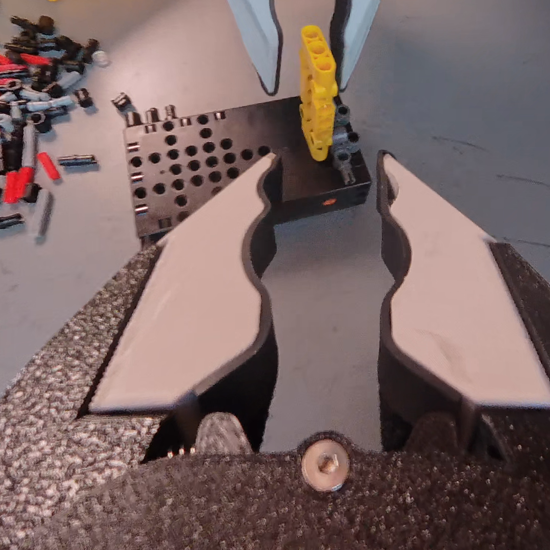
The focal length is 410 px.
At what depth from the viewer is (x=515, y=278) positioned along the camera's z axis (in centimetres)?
8.0

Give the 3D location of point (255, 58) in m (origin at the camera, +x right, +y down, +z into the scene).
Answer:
(-0.007, -0.092, 0.162)

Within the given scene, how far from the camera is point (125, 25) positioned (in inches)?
9.57

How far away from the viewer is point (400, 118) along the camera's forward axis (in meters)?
0.217

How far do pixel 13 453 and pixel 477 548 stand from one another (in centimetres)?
6.1

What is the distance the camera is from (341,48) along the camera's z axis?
154mm

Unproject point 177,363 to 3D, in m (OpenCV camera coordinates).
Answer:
(-0.015, 0.013, 0.076)

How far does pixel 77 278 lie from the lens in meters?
0.205

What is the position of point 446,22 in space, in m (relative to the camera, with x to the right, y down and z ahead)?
(0.114, -0.168, 0.233)

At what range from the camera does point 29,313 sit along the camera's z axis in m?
0.202

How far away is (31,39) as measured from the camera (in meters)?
0.238

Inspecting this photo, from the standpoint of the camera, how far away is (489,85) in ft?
0.717

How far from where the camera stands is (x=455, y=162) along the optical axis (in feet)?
0.681
